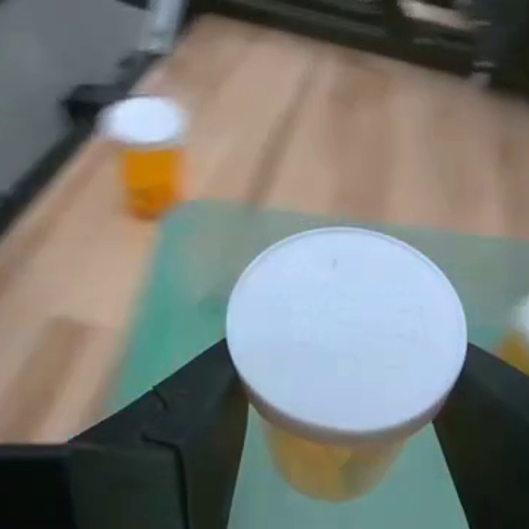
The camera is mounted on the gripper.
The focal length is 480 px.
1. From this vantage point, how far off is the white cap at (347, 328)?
8.3 cm
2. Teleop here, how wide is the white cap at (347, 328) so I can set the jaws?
4.1 cm
